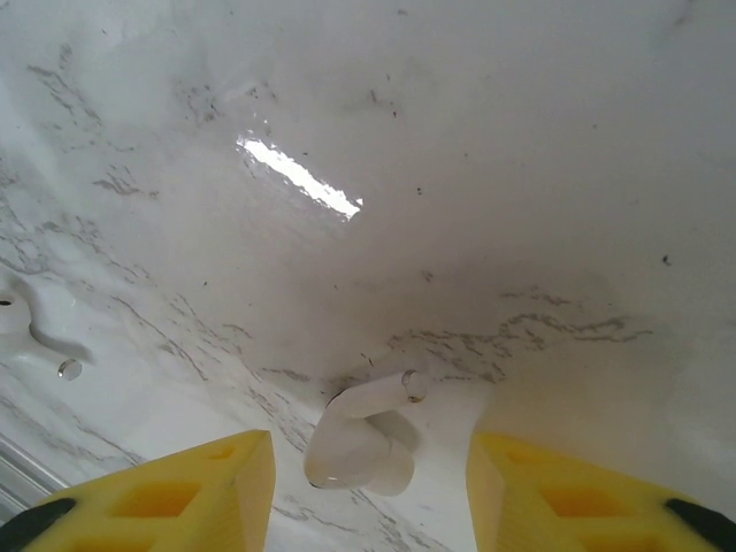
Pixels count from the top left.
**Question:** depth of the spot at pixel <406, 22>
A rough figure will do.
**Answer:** about 63 mm

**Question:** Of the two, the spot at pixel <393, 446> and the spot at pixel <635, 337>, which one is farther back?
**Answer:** the spot at pixel <393, 446>

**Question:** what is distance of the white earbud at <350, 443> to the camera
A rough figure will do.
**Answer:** about 88 mm

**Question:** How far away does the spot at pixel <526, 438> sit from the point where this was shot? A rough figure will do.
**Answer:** about 87 mm

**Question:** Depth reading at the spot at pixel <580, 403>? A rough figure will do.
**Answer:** about 79 mm

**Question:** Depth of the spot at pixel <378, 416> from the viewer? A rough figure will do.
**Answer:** about 97 mm

